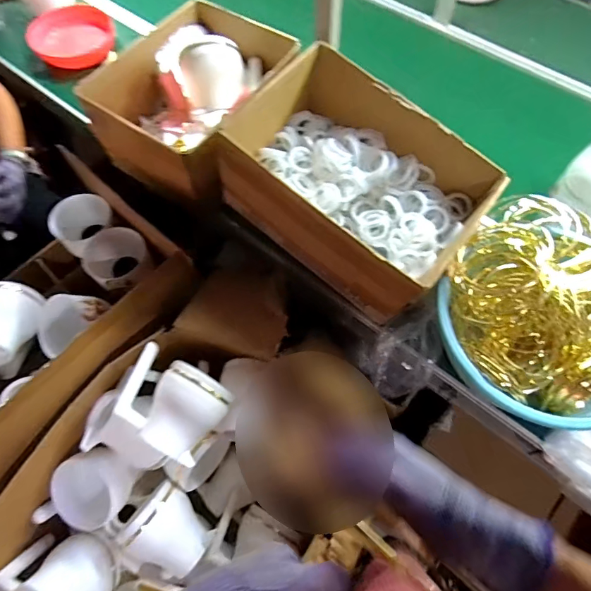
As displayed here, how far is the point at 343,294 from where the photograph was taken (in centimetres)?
85.9

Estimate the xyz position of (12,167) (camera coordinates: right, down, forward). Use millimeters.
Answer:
(-671, -303, 1007)

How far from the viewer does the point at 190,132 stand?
3.066ft

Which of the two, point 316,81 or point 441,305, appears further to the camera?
point 316,81

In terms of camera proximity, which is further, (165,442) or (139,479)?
(139,479)

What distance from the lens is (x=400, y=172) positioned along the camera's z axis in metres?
0.84

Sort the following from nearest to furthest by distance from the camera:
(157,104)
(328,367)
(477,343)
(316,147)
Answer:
(477,343) < (328,367) < (316,147) < (157,104)

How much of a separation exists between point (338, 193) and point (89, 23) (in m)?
0.99

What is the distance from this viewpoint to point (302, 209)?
703 millimetres

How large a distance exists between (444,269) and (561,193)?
43.8 cm

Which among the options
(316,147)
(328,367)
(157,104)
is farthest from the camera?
(157,104)

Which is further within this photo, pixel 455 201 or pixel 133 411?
pixel 455 201

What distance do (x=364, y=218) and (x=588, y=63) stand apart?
104.6 centimetres

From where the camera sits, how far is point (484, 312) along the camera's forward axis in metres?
0.69

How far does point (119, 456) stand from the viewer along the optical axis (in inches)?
31.86

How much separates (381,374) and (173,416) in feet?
1.33

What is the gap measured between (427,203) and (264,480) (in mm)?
657

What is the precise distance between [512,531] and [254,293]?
1.980 feet

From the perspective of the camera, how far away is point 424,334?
0.84 meters

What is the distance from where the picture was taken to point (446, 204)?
855 millimetres

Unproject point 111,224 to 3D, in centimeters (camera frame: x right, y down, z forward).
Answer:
(-45.5, -17.5, 104.5)

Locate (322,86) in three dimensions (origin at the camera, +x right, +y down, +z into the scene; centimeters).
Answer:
(5.6, -43.3, 87.6)

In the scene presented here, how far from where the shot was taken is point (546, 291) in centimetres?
67.2
